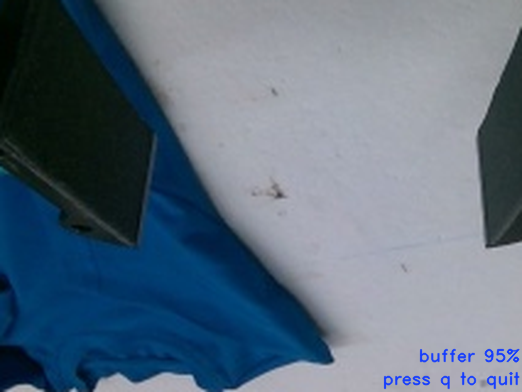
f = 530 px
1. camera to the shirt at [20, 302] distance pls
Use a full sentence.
The distance from the camera to the shirt at [20, 302] is 32.2 cm.
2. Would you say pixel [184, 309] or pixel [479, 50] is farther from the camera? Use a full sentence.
Of pixel [184, 309] and pixel [479, 50], the more distant from the viewpoint is pixel [184, 309].
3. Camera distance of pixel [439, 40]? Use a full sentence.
Measured from the camera, pixel [439, 40] is 12.8 cm away.
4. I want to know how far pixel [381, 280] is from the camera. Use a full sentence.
Looking through the camera, pixel [381, 280] is about 21.0 cm away.
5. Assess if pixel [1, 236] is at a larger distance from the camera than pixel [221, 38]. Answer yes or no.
Yes.
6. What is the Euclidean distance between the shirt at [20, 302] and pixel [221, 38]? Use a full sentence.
The Euclidean distance from the shirt at [20, 302] to pixel [221, 38] measures 23.4 cm.
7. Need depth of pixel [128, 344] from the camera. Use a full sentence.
By my estimate, pixel [128, 344] is 32.2 cm from the camera.
